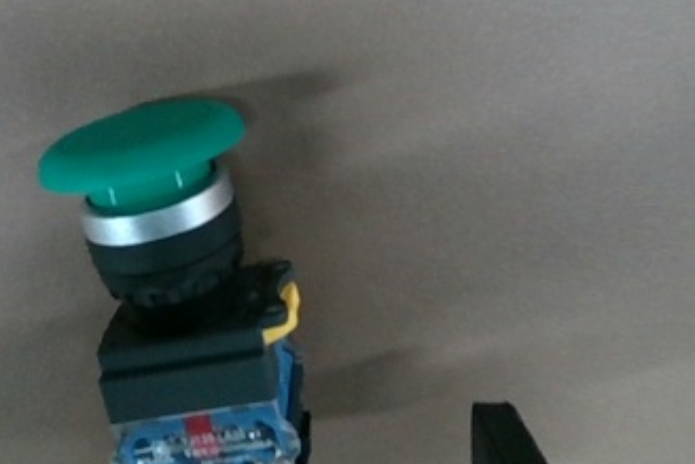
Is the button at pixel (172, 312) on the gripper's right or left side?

left

